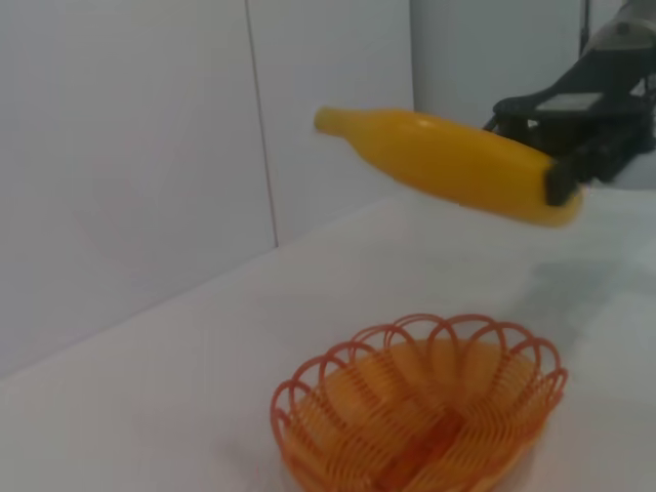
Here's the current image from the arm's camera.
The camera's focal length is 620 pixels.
Camera-to-basket at x=420, y=411 range? Answer in cm. Roughly is fine.
approximately 35cm
Tell me the distance from the camera to pixel x=363, y=199. Answer in cm. Roughly is fine.
approximately 87cm
I'd like to know which is nearer the camera: pixel x=311, y=239 or pixel x=117, y=227.
pixel x=117, y=227
